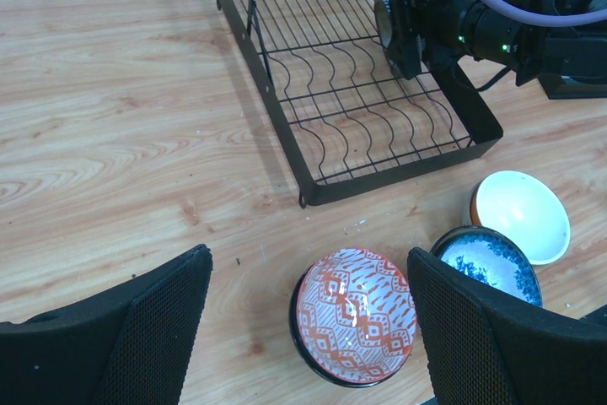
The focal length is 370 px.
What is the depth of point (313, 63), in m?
0.56
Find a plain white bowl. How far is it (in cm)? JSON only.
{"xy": [515, 204], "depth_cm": 45.8}
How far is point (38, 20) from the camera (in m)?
0.50
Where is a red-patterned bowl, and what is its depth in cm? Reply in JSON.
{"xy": [351, 316], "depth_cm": 36.8}
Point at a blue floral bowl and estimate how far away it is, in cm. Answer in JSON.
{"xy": [473, 248], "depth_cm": 37.5}
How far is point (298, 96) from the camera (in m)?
0.53
